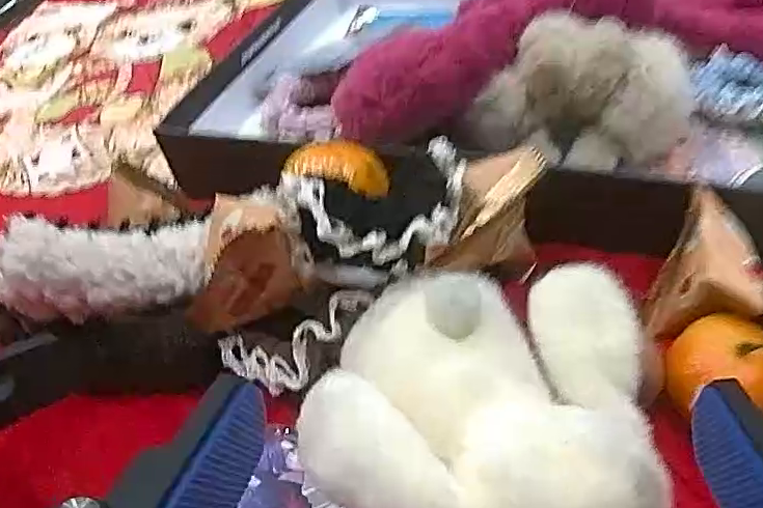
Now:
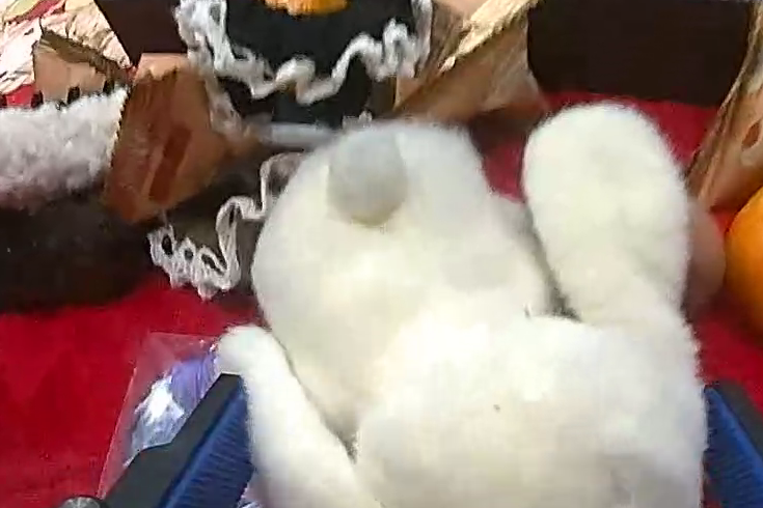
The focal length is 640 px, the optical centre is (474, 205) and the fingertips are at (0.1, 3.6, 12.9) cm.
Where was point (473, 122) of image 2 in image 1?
[488, 273]
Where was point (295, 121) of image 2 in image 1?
[352, 266]
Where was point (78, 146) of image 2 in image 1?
[167, 269]
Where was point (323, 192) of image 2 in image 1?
[421, 317]
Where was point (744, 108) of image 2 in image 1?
[682, 264]
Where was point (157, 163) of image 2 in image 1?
[240, 289]
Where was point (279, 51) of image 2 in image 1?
[363, 225]
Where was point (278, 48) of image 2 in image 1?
[362, 223]
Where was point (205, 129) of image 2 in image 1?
[285, 268]
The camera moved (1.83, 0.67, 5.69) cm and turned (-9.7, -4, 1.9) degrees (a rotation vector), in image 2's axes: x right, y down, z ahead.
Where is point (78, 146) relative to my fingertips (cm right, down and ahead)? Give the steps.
In image 1: (167, 269)
Lens distortion: too large to triangulate
Depth: about 15.2 cm
Right of the camera: about -11.0 cm
Down from the camera: about -1.6 cm
Offset = (right, down, depth) - fingertips = (-11.0, -1.6, 15.2) - (0.1, 3.6, 12.9) = (-11.1, -5.2, 2.3) cm
Is that point where the fingertips would close? no
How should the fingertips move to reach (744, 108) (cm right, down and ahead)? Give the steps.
In image 1: (682, 264)
Lens distortion: too large to triangulate
Depth: about 14.5 cm
Right of the camera: about 6.6 cm
Down from the camera: about -2.4 cm
Offset = (right, down, depth) - fingertips = (6.6, -2.4, 14.5) - (0.1, 3.6, 12.9) = (6.5, -6.0, 1.6) cm
Is that point where the fingertips would close? no
